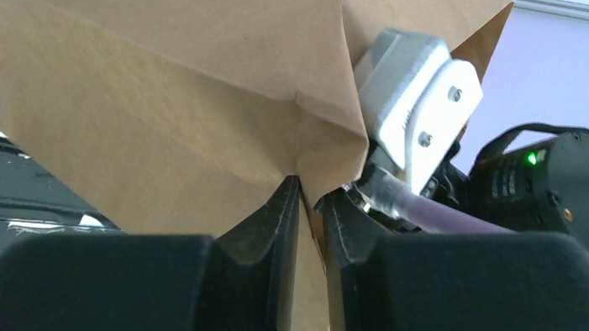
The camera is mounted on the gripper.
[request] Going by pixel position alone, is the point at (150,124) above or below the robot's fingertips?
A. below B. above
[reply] B
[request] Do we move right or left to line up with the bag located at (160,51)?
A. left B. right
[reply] A
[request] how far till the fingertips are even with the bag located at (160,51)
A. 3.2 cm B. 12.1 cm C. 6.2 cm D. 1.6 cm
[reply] A
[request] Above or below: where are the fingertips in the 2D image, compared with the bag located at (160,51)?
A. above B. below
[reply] B
